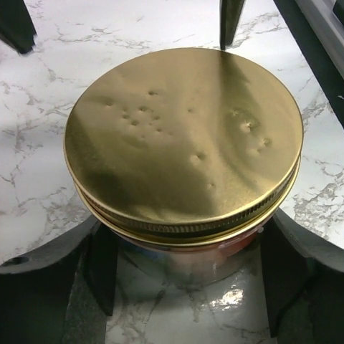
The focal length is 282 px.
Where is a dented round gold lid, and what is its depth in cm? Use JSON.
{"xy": [182, 140], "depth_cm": 9.0}
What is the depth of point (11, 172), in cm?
16.8
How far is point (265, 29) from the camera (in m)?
0.254
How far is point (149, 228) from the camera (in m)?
0.078
